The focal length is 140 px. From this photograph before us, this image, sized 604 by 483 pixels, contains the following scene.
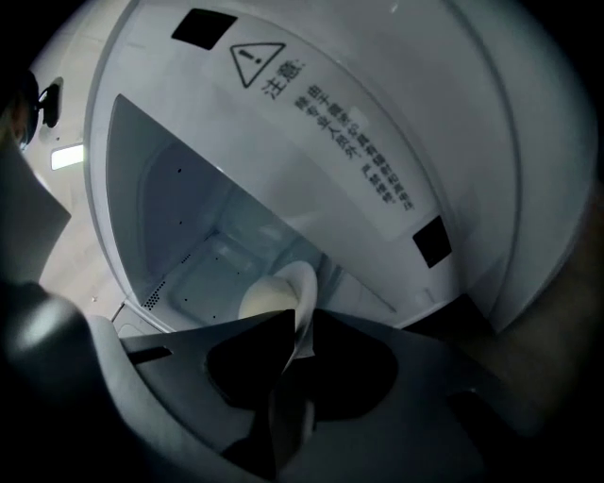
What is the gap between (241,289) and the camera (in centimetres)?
31.0

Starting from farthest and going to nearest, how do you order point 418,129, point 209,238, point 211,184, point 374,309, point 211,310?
point 209,238
point 211,310
point 211,184
point 374,309
point 418,129

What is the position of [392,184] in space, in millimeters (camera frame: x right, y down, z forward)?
(23, -14, 32)

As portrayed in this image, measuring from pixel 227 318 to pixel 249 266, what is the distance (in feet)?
0.48

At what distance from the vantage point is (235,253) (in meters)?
0.36

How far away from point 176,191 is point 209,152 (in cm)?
18.3

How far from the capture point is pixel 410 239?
40 millimetres

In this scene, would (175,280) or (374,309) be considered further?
(175,280)

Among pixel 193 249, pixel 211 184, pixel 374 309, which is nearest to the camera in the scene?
pixel 374 309

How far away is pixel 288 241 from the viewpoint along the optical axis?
323 mm

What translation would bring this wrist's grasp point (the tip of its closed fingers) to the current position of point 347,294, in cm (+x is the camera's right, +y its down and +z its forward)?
(4.3, -0.7, 0.5)

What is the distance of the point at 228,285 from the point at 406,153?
0.36 m

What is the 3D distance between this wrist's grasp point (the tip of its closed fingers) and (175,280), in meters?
0.26

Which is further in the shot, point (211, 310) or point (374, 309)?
point (211, 310)

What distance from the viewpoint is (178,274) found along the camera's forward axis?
22.1 centimetres

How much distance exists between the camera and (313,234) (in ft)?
0.14

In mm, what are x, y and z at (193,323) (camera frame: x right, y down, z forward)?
(-194, 147, 192)

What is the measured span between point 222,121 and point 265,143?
0.01 metres

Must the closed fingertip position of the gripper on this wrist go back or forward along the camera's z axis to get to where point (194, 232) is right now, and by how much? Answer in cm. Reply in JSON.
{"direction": "forward", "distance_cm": 14.8}

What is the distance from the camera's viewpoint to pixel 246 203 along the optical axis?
1.034ft

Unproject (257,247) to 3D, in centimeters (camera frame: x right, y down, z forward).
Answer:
(-13.3, 2.2, 39.2)

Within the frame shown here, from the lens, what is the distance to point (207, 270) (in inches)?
11.05

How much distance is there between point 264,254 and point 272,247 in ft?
0.12

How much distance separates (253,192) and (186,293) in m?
0.30

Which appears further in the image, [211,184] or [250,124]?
[211,184]

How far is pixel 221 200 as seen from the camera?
0.906ft

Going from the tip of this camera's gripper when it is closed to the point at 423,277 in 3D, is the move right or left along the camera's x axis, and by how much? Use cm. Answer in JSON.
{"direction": "right", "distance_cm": 5.9}
